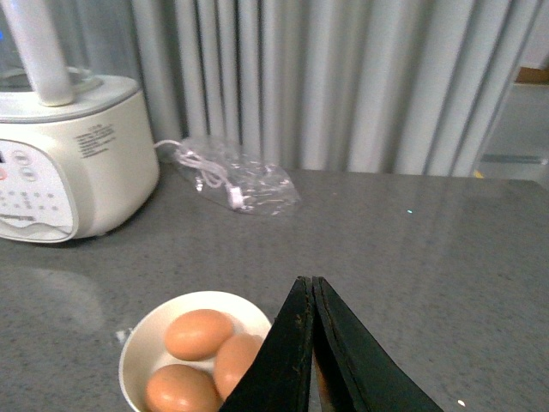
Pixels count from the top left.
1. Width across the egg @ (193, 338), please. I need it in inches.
1.6 in.
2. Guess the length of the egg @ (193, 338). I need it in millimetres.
58 mm.
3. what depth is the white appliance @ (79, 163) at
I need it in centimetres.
37.4 cm.
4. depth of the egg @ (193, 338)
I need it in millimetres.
284 mm.
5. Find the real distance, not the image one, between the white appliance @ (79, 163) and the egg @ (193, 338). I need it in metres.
0.235 m.
